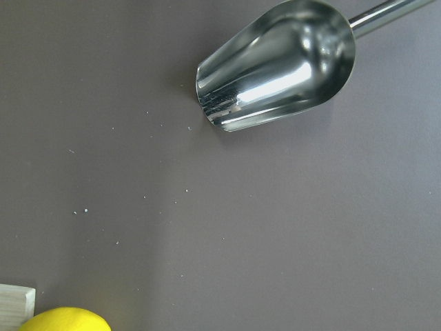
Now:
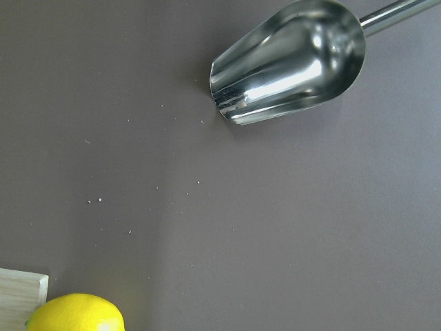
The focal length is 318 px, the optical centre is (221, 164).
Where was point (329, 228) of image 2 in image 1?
[321, 235]
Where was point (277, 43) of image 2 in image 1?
[266, 44]
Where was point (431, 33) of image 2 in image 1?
[424, 32]
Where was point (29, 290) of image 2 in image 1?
[15, 305]
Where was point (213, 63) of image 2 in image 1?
[199, 68]
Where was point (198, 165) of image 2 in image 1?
[187, 172]
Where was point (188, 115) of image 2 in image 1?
[175, 121]
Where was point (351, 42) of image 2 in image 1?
[341, 43]
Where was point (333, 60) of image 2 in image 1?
[323, 62]
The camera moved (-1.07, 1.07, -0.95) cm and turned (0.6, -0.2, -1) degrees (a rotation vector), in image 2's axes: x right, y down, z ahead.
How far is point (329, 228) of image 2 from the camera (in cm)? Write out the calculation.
Match in image 1: (321, 235)
Lens distortion: small
Corrected for the turn = (321, 235) rotated by (-0.6, 0.2, 1) degrees = (321, 240)
Parallax in y = 240 - 228 = 12 px
Pixels from centre = 240 - 164 = 76 px
Depth = (focal length × move down - pixels from centre × move ahead) / parallax = (318 × 1.07 - 76 × (-0.95)) / 12 = (340.26 - (-72.2)) / 12 = 412.46 / 12 = 34.4 cm
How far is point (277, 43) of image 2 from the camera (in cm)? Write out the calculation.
Match in image 1: (266, 44)
Lens distortion: small
Corrected for the turn = (266, 44) rotated by (-0.6, 0.2, 1) degrees = (269, 49)
Parallax in x = 269 - 277 = -8 px, too small to triangulate
Depth ≈ 31.3 cm
